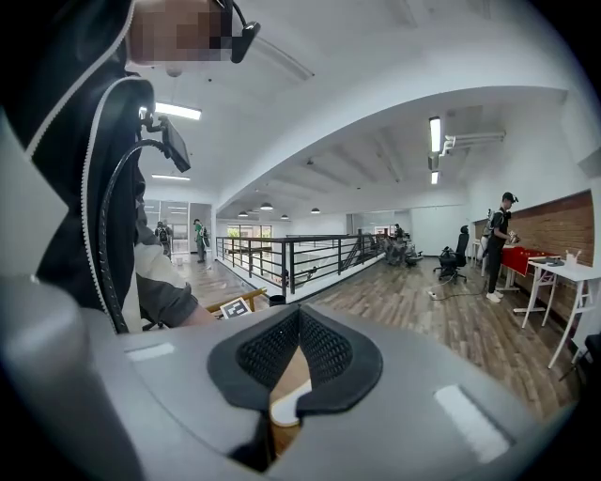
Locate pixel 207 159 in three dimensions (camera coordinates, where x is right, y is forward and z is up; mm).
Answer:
(-3168, 3868, 2494)

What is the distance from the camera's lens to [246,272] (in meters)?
3.281

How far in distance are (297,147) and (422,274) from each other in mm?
3910

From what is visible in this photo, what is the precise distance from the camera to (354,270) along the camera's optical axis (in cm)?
359.6

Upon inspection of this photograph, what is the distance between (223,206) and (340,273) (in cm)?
438.4

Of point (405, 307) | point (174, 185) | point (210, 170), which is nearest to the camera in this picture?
point (405, 307)

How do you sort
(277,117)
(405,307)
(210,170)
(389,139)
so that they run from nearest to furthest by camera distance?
(405,307), (277,117), (389,139), (210,170)

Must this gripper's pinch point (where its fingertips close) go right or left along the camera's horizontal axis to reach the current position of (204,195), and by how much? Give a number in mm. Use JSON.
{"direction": "left", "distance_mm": 3784}

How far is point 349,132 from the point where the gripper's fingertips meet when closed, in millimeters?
1705

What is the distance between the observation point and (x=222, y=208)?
15.758ft

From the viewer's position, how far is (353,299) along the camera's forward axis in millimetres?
2109

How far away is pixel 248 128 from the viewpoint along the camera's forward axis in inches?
108.56

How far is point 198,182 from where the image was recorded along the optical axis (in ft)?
14.829

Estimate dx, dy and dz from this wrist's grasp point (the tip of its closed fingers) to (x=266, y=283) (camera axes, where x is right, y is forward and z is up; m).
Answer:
(-0.699, 2.533, -0.908)

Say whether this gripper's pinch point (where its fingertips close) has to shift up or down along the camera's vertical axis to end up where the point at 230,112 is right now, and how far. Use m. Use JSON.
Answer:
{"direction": "up", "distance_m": 2.568}

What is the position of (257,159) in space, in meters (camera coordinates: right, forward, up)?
(-0.910, 2.630, 1.532)

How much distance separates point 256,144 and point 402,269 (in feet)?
16.186

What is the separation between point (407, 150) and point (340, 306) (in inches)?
170.02

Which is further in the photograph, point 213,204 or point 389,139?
point 213,204

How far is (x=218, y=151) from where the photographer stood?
356.5 centimetres

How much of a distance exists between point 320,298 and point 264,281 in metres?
1.188

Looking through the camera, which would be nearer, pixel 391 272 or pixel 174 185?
pixel 391 272

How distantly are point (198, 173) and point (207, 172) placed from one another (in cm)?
32.7

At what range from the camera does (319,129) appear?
1438 mm

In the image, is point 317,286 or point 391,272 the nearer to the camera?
point 317,286

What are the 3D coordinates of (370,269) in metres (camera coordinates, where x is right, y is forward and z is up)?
(1.990, 3.843, -1.024)

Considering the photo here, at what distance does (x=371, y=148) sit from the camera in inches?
132.54
